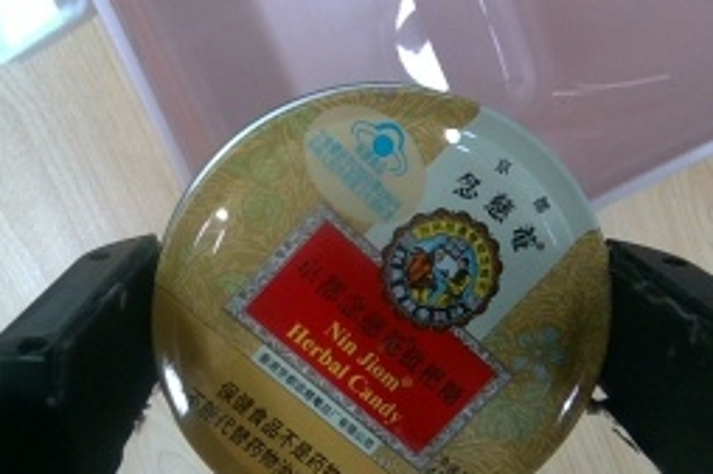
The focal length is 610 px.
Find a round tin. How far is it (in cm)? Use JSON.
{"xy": [383, 295], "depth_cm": 8.4}
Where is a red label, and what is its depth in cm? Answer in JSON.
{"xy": [408, 371], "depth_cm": 8.6}
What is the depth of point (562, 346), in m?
0.087
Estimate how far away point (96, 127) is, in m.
0.240
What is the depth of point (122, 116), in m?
0.241
